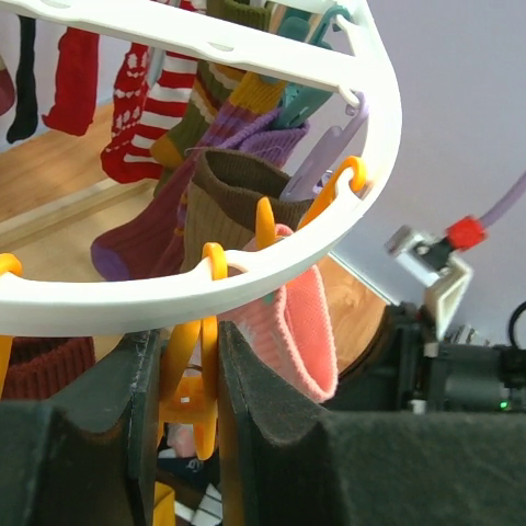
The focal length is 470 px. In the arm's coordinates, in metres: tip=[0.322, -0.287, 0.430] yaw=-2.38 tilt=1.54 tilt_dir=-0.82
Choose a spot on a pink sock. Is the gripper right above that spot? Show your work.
Pink sock: pixel (282, 322)
Going straight down, the gripper lands at: (190, 326)
Gap right in the image ≈ 0.048 m
Gap up in the image ≈ 0.029 m
Image right, in the arm's axes = (cos(yaw), sin(yaw)) = (cos(-2.38), sin(-2.38)) = (-0.724, -0.690)
Image up, in the arm's axes = (-sin(yaw), cos(yaw)) = (0.690, -0.724)
Move = gap right × image right + gap up × image up = 0.048 × (-0.724, -0.690) + 0.029 × (0.690, -0.724) = (-0.015, -0.054) m
Target = tip + move = (0.322, -0.287) + (-0.015, -0.054) = (0.307, -0.341) m
Distance to move = √((-0.015)² + (-0.054)²) = 0.056 m
Lined up (within 0.02 m)? 0.056 ≥ 0.02, so no
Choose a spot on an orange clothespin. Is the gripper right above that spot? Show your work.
Orange clothespin: pixel (189, 393)
Going straight down, the gripper lands at: (190, 326)
Gap right in the image ≈ 0.000 m
Gap up in the image ≈ -0.023 m
Image right, in the arm's axes = (cos(yaw), sin(yaw)) = (cos(-2.38), sin(-2.38)) = (-0.724, -0.690)
Image up, in the arm's axes = (-sin(yaw), cos(yaw)) = (0.690, -0.724)
Move = gap right × image right + gap up × image up = 0.000 × (-0.724, -0.690) + (-0.023) × (0.690, -0.724) = (-0.016, 0.017) m
Target = tip + move = (0.322, -0.287) + (-0.016, 0.017) = (0.306, -0.270) m
Distance to move = √((-0.016)² + 0.017²) = 0.023 m
Lined up (within 0.02 m)? 0.023 ≥ 0.02, so no
